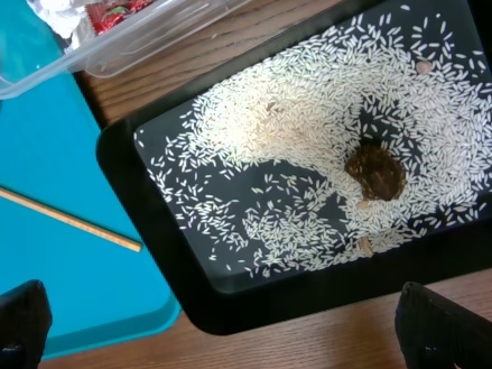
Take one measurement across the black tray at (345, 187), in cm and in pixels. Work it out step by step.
True size ≈ 20.0 cm
Opposite edges: (298, 25), (376, 295)
Size in pixels = sqrt((376 - 298)^2 + (295 - 25)^2) = 281 px
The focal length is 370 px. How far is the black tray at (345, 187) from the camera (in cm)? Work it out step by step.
Depth = focal length * true size / size in pixels = 370 * 20.0 / 281 = 26.3 cm
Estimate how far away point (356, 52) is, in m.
0.240
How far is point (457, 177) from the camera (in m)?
0.252
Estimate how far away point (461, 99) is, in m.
0.237
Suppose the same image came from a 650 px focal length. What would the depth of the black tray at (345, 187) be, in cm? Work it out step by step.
Depth = focal length * true size / size in pixels = 650 * 20.0 / 281 = 46.3 cm
